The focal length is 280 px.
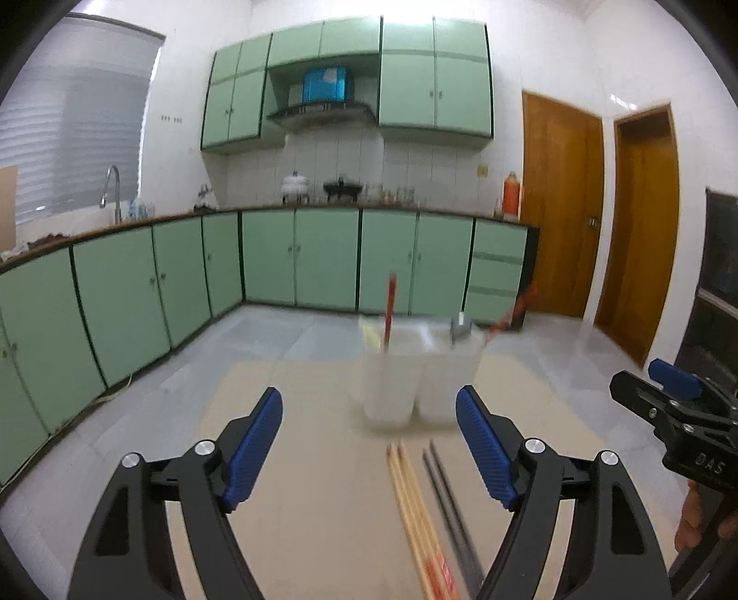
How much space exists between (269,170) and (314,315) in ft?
4.646

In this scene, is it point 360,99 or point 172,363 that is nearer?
point 172,363

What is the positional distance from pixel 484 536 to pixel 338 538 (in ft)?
0.464

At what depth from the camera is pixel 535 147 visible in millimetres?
1753

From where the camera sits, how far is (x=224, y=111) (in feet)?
5.426

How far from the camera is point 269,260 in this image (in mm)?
1966

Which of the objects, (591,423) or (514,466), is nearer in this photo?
(514,466)

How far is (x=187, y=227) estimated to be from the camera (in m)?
1.351

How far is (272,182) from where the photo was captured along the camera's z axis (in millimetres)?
2255

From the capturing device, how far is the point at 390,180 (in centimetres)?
210.4

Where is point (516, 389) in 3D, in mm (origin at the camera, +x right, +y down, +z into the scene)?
(254, 130, 429)

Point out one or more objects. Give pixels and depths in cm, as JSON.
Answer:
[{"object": "white two-compartment utensil holder", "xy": [418, 374], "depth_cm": 32.7}, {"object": "beige table", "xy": [323, 485], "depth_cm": 26.0}]

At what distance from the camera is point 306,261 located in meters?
1.922

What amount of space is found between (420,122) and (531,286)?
4.351 feet

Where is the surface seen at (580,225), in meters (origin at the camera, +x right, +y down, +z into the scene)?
(1.872, -0.790, 1.905)

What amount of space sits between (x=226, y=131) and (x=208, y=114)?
32.0 cm

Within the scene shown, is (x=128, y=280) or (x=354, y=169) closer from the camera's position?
(x=128, y=280)

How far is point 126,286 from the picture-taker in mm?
968
